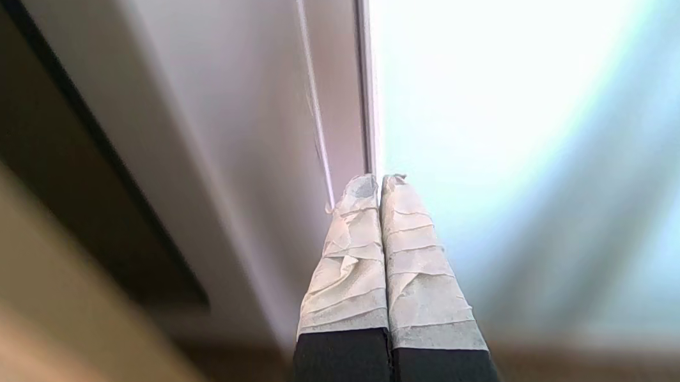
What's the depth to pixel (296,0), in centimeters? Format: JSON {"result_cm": 38.9}
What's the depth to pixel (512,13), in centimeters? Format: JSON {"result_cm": 39.7}
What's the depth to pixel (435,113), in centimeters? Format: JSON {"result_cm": 48.1}
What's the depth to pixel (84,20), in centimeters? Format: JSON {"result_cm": 42.8}
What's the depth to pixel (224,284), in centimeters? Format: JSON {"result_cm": 74.5}
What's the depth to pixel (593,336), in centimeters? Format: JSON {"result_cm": 84.8}
